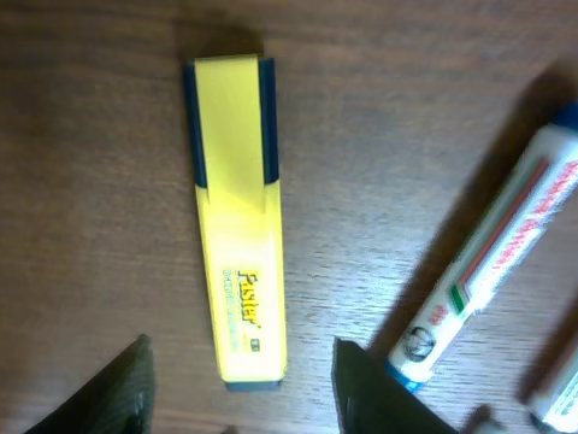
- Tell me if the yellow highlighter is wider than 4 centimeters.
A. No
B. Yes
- A
